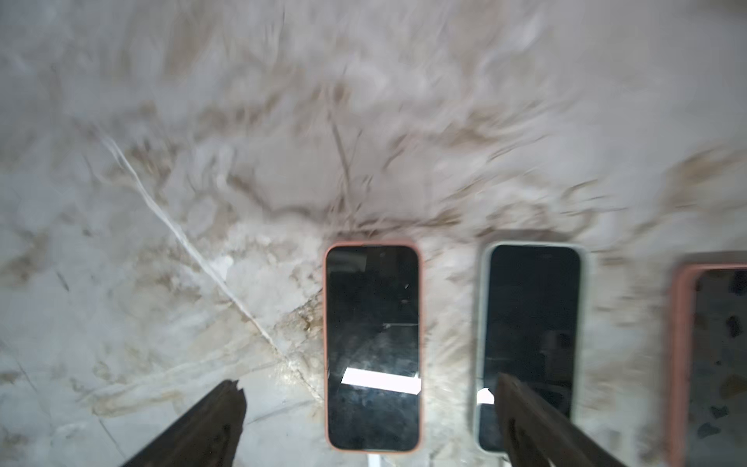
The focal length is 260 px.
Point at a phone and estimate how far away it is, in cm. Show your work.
Pixel: (372, 273)
Edges: (324, 347), (420, 347)
Size in the image = 420 - 324 = 96 px
True size ≈ 7.1 cm
Depth = focal length · true size / size in the image = 260 · 7.1 / 96 = 19.2 cm
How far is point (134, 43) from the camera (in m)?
0.205
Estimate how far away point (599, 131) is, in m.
0.197
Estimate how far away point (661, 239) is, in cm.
19.7
